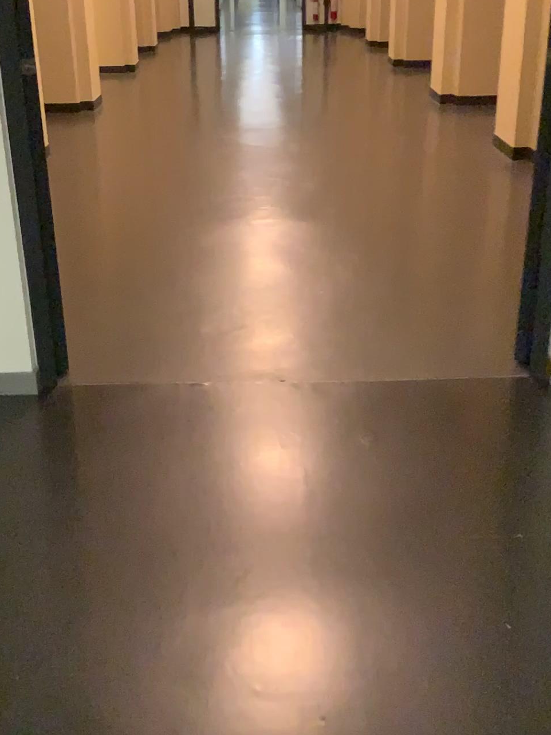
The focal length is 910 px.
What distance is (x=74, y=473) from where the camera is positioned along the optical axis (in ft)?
8.78

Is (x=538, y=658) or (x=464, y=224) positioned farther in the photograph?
(x=464, y=224)

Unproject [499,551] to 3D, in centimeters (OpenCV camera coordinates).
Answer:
(56, 46, 232)

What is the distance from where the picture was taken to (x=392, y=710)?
1860 mm

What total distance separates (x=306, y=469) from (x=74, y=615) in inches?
33.1

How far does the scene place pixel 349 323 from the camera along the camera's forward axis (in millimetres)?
3720

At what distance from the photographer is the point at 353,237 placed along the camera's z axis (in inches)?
187

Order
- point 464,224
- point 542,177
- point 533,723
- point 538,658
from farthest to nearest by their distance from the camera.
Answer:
point 464,224, point 542,177, point 538,658, point 533,723

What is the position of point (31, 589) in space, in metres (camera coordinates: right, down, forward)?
(-0.58, 0.53, 2.20)

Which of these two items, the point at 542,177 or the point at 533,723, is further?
the point at 542,177

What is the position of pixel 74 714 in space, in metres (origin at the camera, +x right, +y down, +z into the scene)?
(-0.40, 0.69, 1.85)

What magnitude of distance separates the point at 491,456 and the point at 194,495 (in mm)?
892

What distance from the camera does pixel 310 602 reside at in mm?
2157

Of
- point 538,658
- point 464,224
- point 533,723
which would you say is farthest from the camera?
point 464,224

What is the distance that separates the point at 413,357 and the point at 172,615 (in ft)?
5.29

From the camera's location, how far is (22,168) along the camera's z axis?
286 centimetres

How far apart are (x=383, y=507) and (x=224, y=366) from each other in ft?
3.45

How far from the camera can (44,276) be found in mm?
3049

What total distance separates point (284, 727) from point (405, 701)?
0.83 feet

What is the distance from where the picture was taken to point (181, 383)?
323 cm

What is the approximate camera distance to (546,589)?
218cm

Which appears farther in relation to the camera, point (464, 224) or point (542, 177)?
point (464, 224)

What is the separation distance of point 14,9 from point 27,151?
0.43 meters
